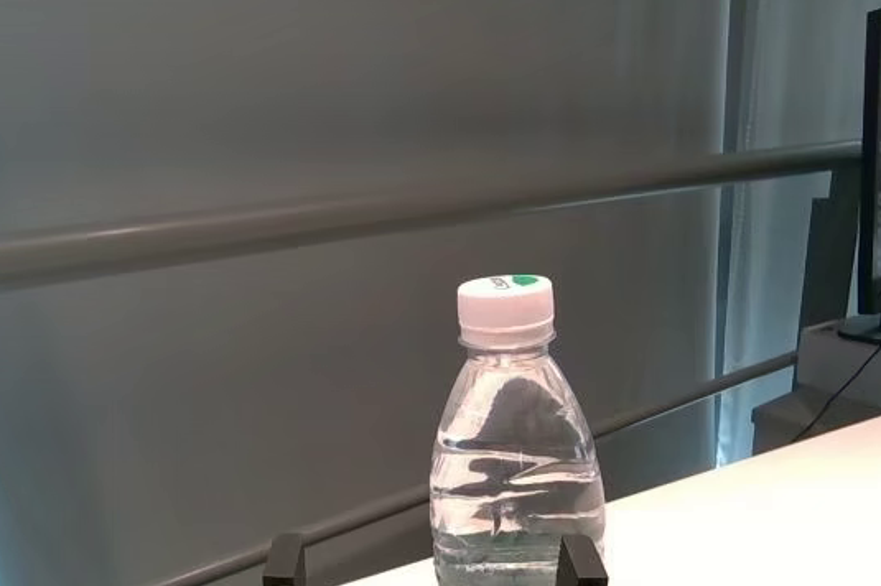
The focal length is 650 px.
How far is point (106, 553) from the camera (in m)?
0.86
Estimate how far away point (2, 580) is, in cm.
80.6
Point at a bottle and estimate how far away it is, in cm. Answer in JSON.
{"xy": [514, 478], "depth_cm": 21.5}
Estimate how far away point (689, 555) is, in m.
0.44
